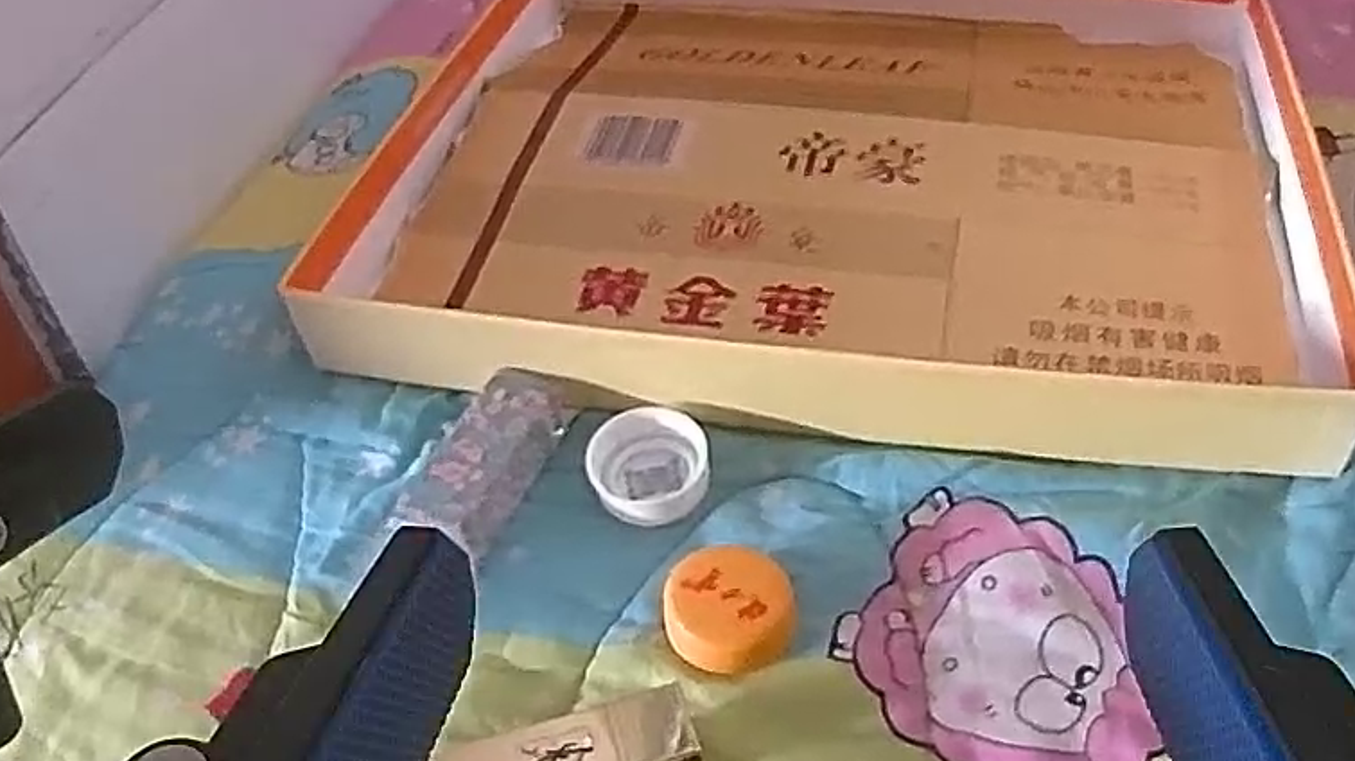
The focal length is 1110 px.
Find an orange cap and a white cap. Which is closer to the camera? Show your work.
Orange cap: at (733, 605), depth ≈ 23.7 cm
White cap: at (643, 460), depth ≈ 28.0 cm
Comparison: 23.7 < 28.0
Answer: orange cap
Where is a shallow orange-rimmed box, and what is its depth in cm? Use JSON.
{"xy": [783, 386], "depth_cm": 27.6}
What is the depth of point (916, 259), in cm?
33.6
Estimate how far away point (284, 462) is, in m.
0.29
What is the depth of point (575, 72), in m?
0.42
